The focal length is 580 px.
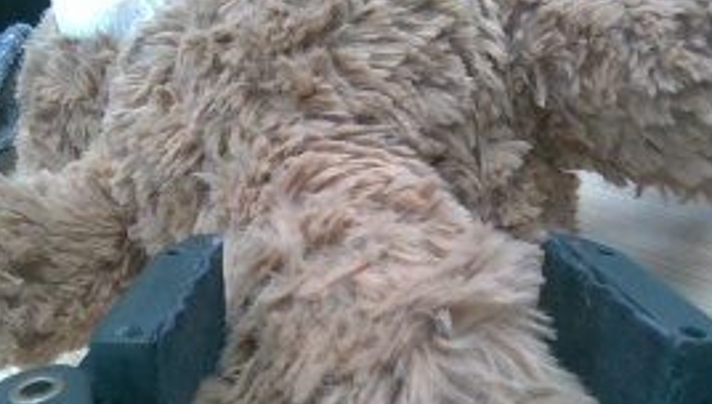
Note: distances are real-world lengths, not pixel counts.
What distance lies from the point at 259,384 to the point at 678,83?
0.119m

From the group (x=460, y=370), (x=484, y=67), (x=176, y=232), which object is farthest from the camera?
(x=484, y=67)

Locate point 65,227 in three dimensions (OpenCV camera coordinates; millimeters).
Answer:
(-70, 6, 135)

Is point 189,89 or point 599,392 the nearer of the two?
point 599,392

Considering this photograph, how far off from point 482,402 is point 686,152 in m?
0.111

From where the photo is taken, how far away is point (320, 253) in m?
0.083

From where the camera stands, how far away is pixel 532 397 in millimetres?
67

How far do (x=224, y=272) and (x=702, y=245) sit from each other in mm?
157

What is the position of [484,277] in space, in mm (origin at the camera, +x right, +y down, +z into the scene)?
(17, 10, 76)

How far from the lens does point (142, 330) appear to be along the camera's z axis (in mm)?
66

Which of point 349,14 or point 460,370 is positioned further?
point 349,14

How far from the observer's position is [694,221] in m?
0.191

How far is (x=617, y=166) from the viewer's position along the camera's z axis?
0.523 ft

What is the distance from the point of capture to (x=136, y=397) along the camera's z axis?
6.4 cm

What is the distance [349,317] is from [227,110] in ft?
0.239

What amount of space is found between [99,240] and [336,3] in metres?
0.080

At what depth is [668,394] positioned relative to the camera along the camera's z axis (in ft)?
0.224

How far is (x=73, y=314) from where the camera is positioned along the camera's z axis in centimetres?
13.6

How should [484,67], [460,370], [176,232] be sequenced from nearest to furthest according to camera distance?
[460,370] → [176,232] → [484,67]

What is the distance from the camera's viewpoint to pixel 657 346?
70 millimetres

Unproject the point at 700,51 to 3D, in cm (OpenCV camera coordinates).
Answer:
(7.7, -3.3, 13.4)

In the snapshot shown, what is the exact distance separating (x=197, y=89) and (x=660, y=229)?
151 mm

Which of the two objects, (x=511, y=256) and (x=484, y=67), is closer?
(x=511, y=256)
